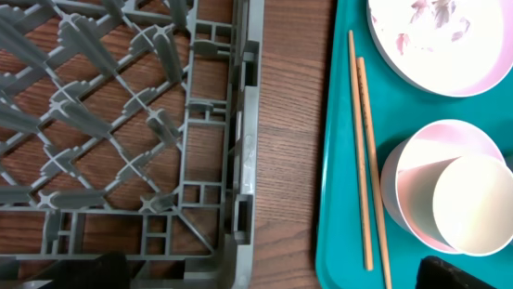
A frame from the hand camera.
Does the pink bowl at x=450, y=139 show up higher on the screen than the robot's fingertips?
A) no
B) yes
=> B
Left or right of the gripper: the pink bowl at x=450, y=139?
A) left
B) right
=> B
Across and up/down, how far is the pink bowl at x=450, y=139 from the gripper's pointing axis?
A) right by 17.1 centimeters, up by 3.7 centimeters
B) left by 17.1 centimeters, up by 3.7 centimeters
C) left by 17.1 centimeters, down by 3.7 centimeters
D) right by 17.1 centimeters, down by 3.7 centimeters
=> D
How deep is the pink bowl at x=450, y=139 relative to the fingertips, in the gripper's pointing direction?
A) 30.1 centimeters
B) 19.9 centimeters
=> B
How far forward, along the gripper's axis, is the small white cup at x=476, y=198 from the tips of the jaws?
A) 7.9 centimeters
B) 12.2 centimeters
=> B
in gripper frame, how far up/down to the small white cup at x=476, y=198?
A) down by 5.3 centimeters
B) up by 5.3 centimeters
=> A
